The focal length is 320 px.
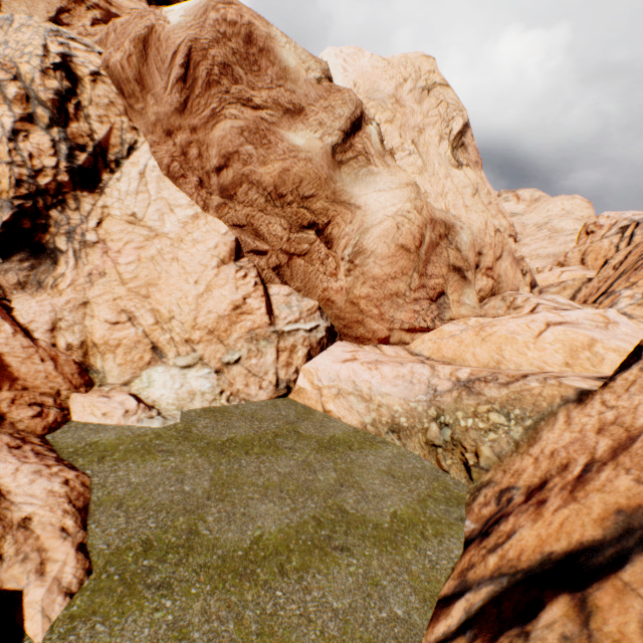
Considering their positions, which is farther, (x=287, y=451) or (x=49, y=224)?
(x=49, y=224)

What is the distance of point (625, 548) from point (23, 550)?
7.57 meters

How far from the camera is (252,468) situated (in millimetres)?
7371

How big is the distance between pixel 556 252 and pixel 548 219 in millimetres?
9414

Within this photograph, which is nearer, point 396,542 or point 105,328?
point 396,542

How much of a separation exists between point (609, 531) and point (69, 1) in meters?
32.3

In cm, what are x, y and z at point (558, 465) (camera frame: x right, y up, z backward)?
(448, -273, -609)

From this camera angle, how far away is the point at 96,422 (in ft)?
25.5

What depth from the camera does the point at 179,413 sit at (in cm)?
888

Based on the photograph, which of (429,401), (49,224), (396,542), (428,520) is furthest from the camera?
(49,224)

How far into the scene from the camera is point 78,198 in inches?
442

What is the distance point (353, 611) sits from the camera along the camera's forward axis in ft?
15.9

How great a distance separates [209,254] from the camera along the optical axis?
12.0m

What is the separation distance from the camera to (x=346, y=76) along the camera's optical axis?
21.4 metres

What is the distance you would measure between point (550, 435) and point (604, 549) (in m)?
3.62

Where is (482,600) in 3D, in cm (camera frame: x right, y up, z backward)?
(226, -391, -451)

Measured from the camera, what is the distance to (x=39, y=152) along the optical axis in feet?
35.0

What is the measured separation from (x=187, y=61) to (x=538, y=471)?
1663cm

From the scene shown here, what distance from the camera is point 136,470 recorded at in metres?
6.50

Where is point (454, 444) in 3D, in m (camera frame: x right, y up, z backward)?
(3.67, -3.39, -8.87)

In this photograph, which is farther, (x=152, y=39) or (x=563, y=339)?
(x=152, y=39)

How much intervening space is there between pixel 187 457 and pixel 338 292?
8.39 metres

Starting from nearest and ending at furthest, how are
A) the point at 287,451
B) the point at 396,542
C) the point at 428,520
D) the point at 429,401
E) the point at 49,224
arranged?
the point at 396,542
the point at 428,520
the point at 287,451
the point at 429,401
the point at 49,224
